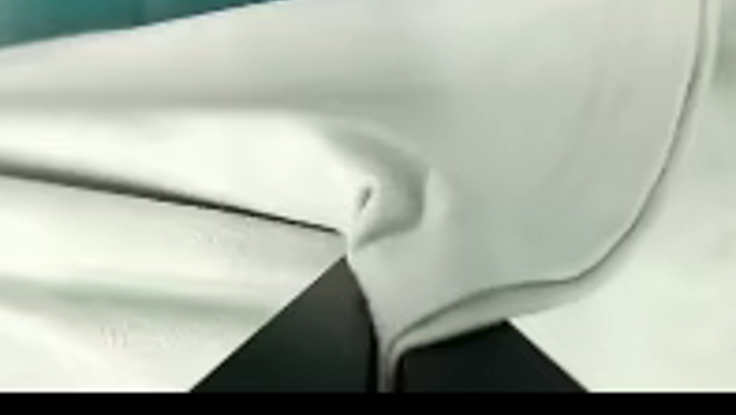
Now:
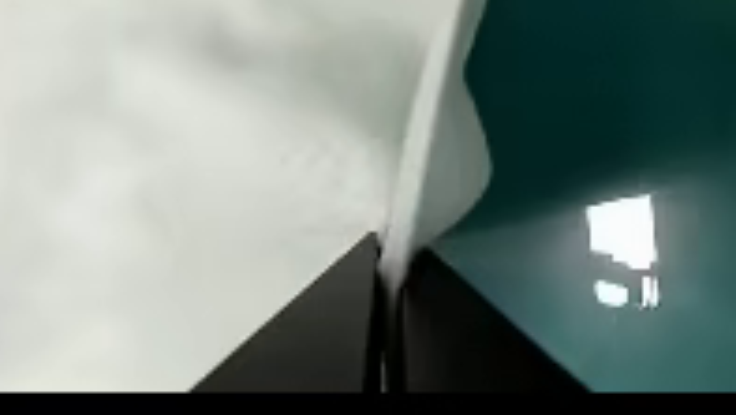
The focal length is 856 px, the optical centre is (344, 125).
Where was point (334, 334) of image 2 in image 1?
on the gripper
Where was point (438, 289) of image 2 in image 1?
on the gripper
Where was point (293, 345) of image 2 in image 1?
on the gripper
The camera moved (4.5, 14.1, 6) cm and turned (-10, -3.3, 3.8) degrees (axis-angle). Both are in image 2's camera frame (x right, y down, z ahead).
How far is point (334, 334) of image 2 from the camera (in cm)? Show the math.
Same point in image 1: it moves with the camera, so can't triangulate
Estimated depth ≈ 12.2 cm
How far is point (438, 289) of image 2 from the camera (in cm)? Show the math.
Same point in image 1: it moves with the camera, so can't triangulate
Estimated depth ≈ 13.9 cm
